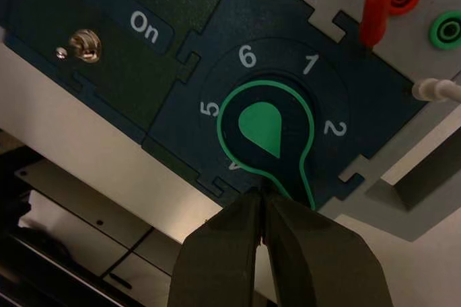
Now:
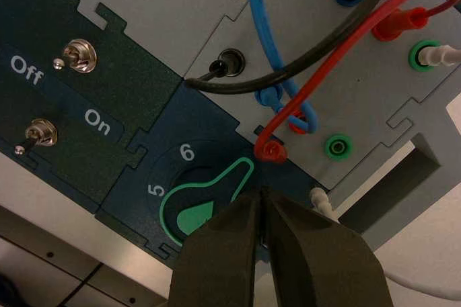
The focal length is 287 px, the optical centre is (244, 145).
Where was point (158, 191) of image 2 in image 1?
[212, 109]
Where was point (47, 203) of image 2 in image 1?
[95, 159]
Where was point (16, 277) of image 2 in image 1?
[70, 243]
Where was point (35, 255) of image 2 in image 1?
[86, 222]
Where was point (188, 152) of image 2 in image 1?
[248, 56]
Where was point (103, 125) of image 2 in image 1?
[151, 30]
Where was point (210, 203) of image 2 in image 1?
[279, 107]
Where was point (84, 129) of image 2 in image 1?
[130, 38]
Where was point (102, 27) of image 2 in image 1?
out of view
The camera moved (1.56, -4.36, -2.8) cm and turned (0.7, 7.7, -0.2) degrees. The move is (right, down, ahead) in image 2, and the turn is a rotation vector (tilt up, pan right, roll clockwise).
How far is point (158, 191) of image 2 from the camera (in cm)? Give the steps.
In image 1: (212, 109)
Lens distortion: small
Corrected for the turn = (212, 109) rotated by (-0.7, -7.7, 0.2) degrees = (172, 112)
Parallax in y = 112 − 191 = -79 px
Pixels from centre = 112 − 145 = -33 px
Depth = (focal length × move down − pixels from centre × move ahead) / parallax = (287 × (-4.36) − (-33) × (-2.8)) / (-79) = (-1251.32 − 92.4) / (-79) = -1343.72 / (-79) = 17.0 cm
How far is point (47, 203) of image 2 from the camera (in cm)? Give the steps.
In image 1: (95, 159)
Lens distortion: small
Corrected for the turn = (95, 159) rotated by (-0.7, -7.7, 0.2) degrees = (42, 163)
Parallax in y = 163 − 203 = -40 px
Pixels from centre = 163 − 145 = 18 px
Depth = (focal length × move down − pixels from centre × move ahead) / parallax = (287 × (-4.36) − 18 × (-2.8)) / (-40) = (-1251.32 − (-50.4)) / (-40) = -1200.92 / (-40) = 30.0 cm
